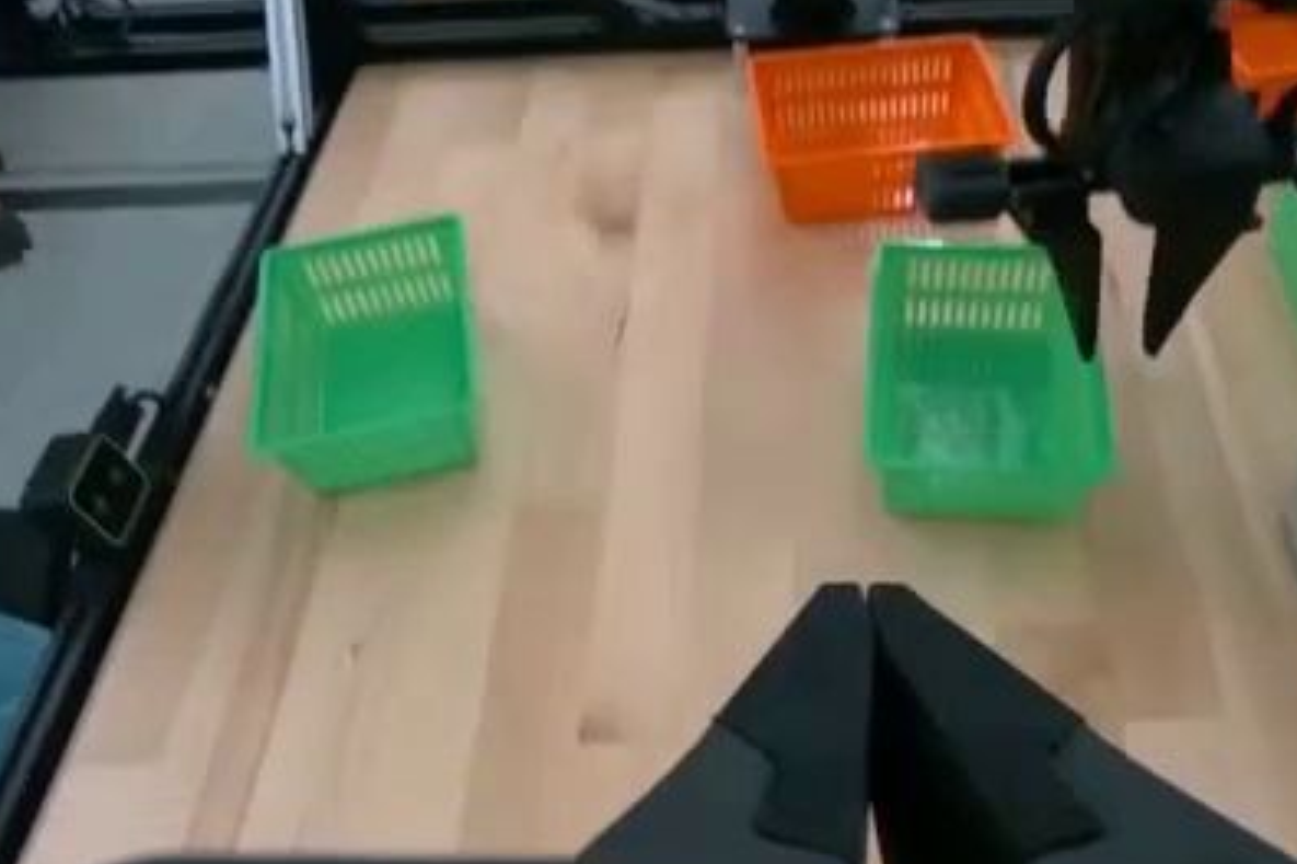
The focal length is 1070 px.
Determine whether the green basket at (382, 435) is narrower than 300 mm. Write 1 for yes and 0 for no. 1
Can you tell how far the orange basket at (878, 103) is from the camera? Answer in a sentence. That's 734 mm.
From the green basket at (382, 435), how far is the orange basket at (878, 103)? Answer in a sentence. They're about 410 mm apart.
Give the depth of the green basket at (382, 435) relative to the camera. Answer in a sentence. I'd say 532 mm.
